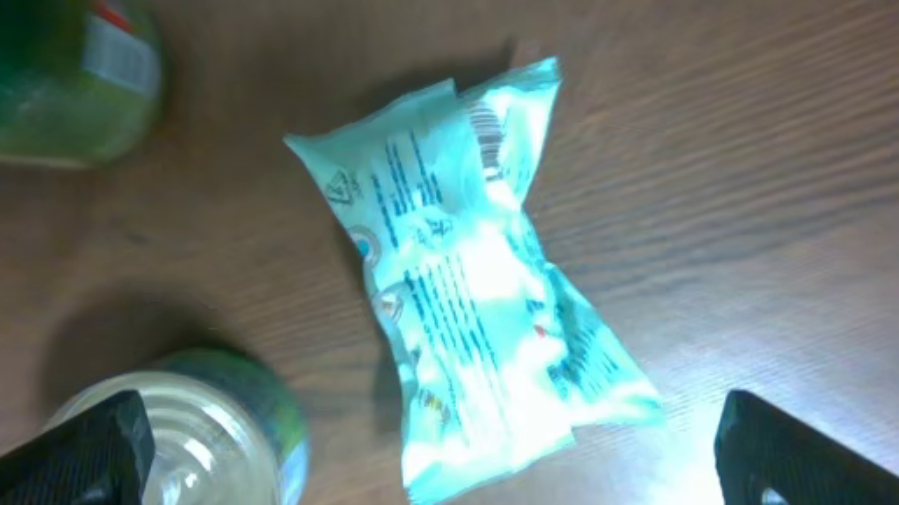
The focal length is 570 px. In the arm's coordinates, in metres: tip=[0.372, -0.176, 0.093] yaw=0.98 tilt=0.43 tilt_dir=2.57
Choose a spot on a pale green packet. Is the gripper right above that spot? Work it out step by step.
Pale green packet: pixel (517, 369)
Spot straight below the gripper: (438, 333)
Error right in the picture: about 0.024 m
Error up in the picture: about -0.010 m
Picture right, in the arm's axes = (cos(yaw), sin(yaw)) = (cos(0.98), sin(0.98)) = (0.557, 0.830)
Picture up, in the arm's axes = (-sin(yaw), cos(yaw)) = (-0.830, 0.557)
Move = error right * picture right + error up * picture up = 0.024 * (0.557, 0.830) + (-0.010) * (-0.830, 0.557) = (0.022, 0.014) m
Target = tip + move = (0.372, -0.176) + (0.022, 0.014) = (0.394, -0.162) m
Length of the move = sqrt(0.022^2 + 0.014^2) = 0.026 m
Lined up (within 0.02 m)? 0.026 >= 0.02, so no
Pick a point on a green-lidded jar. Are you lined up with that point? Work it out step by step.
Green-lidded jar: pixel (23, 62)
Spot straight below the gripper: (438, 333)
Error right in the picture: about -0.097 m
Error up in the picture: about 0.069 m
Picture right, in the arm's axes = (cos(yaw), sin(yaw)) = (cos(0.98), sin(0.98)) = (0.557, 0.830)
Picture up, in the arm's axes = (-sin(yaw), cos(yaw)) = (-0.830, 0.557)
Move = error right * picture right + error up * picture up = -0.097 * (0.557, 0.830) + 0.069 * (-0.830, 0.557) = (-0.111, -0.042) m
Target = tip + move = (0.372, -0.176) + (-0.111, -0.042) = (0.261, -0.218) m
Length of the move = sqrt((-0.111)^2 + (-0.042)^2) = 0.119 m
Lined up (within 0.02 m)? 0.119 >= 0.02, so no
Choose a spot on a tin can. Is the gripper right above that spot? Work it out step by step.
Tin can: pixel (225, 483)
Spot straight below the gripper: (438, 333)
Error right in the picture: about -0.063 m
Error up in the picture: about -0.047 m
Picture right, in the arm's axes = (cos(yaw), sin(yaw)) = (cos(0.98), sin(0.98)) = (0.557, 0.830)
Picture up, in the arm's axes = (-sin(yaw), cos(yaw)) = (-0.830, 0.557)
Move = error right * picture right + error up * picture up = -0.063 * (0.557, 0.830) + (-0.047) * (-0.830, 0.557) = (0.004, -0.078) m
Target = tip + move = (0.372, -0.176) + (0.004, -0.078) = (0.376, -0.254) m
Length of the move = sqrt(0.004^2 + (-0.078)^2) = 0.078 m
Lined up (within 0.02 m)? 0.078 >= 0.02, so no
